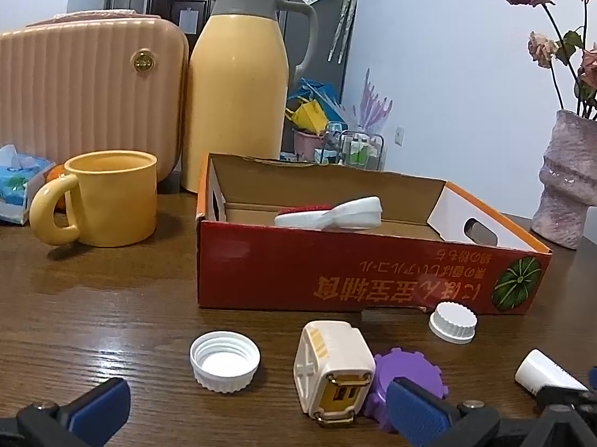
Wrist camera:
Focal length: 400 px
If the case at (62,92) were picked up and set down at the box at (441,245), which way would it have moved across the image: left or right? Return JSON.
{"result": "right"}
is the white cap at (223,359) more than 0.02 m across
Return JSON.
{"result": true}
depth check: moving the case at (62,92) to the white cap at (223,359), does it go closer to the camera or farther from it? Return JSON.
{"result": "closer"}
Compared to the white cap at (223,359), is the box at (441,245) more to the left or to the right in this photo? Return JSON.
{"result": "right"}
